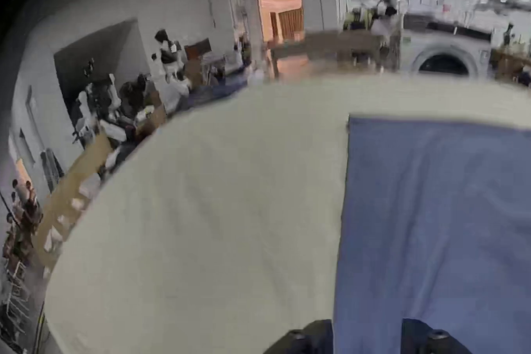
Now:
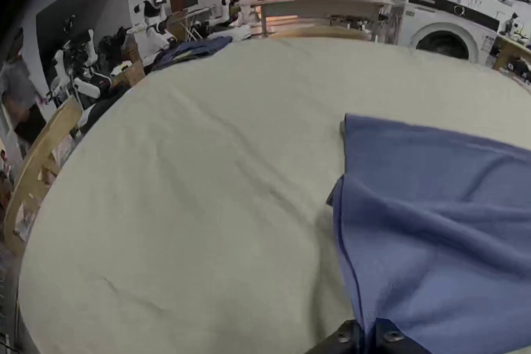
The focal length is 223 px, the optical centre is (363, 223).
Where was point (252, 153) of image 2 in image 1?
[263, 171]
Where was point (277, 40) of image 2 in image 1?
[290, 82]
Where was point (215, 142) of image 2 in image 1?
[234, 166]
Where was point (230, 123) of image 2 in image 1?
[246, 151]
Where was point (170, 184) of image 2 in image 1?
[197, 198]
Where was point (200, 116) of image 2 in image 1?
[222, 147]
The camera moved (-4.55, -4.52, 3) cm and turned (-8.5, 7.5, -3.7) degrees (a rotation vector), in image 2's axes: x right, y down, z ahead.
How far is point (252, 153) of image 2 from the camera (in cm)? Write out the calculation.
Match in image 1: (263, 171)
Lens distortion: too large to triangulate
Depth by eye ~ 23.4 cm
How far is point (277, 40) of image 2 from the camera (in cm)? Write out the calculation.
Match in image 1: (290, 82)
Lens distortion: too large to triangulate
Depth by eye ~ 56.9 cm
